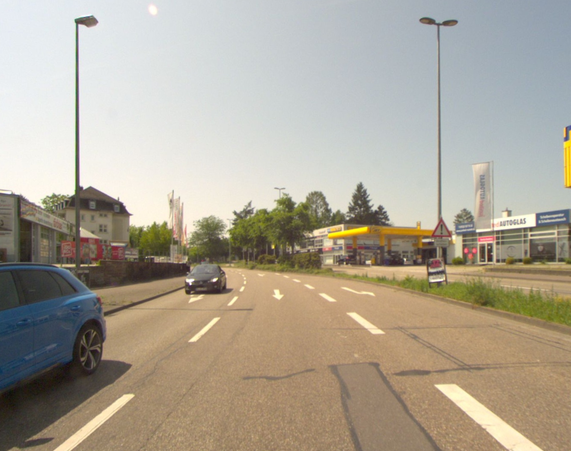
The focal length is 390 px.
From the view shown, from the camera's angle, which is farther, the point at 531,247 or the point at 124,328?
the point at 531,247

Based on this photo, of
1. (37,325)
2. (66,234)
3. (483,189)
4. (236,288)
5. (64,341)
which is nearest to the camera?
(37,325)

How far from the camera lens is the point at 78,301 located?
554cm

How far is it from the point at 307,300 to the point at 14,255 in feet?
91.9

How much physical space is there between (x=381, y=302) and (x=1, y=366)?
11590mm

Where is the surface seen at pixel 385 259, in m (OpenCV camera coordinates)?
(14.54, 5.03, 55.70)

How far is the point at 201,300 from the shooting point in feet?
52.6

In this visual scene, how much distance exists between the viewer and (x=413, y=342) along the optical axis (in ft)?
23.3

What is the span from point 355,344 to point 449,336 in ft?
6.75

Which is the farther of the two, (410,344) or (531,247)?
(531,247)

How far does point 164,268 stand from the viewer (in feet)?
103

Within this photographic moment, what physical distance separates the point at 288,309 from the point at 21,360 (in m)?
9.03

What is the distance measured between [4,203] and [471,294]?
34.8 m

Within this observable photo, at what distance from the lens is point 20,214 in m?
32.3

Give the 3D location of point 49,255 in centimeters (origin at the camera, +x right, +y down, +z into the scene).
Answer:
(-2457, 330, 4158)

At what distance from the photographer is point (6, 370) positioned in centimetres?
390

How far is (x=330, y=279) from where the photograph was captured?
27.8 metres

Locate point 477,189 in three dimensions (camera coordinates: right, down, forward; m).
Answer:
(14.14, -2.52, 28.49)

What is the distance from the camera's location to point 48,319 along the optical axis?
15.5ft

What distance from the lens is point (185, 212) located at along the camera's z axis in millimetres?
44545

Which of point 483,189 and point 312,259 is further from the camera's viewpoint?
point 312,259

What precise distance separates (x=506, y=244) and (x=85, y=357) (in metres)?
41.0

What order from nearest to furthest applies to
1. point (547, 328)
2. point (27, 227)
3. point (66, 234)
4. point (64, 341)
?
1. point (64, 341)
2. point (547, 328)
3. point (27, 227)
4. point (66, 234)
